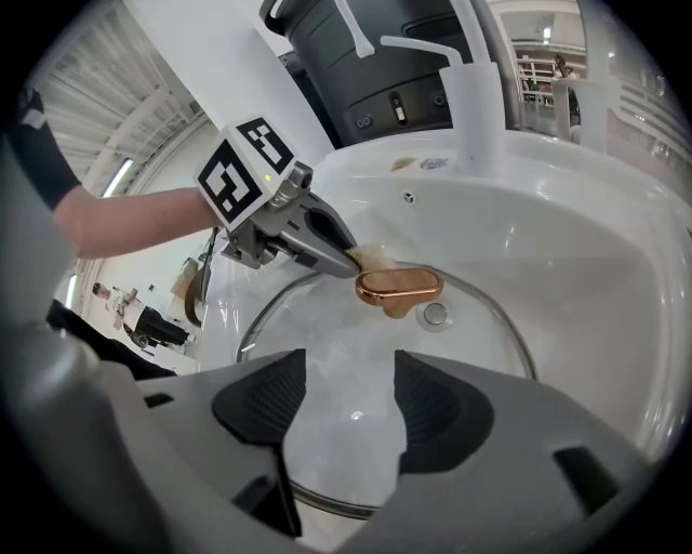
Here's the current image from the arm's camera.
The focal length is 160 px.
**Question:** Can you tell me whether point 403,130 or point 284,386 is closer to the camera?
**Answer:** point 284,386

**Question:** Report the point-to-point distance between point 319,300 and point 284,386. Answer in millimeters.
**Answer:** 238

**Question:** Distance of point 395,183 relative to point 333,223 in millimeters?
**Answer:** 120

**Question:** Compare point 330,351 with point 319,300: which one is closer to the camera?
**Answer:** point 330,351

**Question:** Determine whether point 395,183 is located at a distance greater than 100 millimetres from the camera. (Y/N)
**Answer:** Y.

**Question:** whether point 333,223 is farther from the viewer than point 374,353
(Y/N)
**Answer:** N.

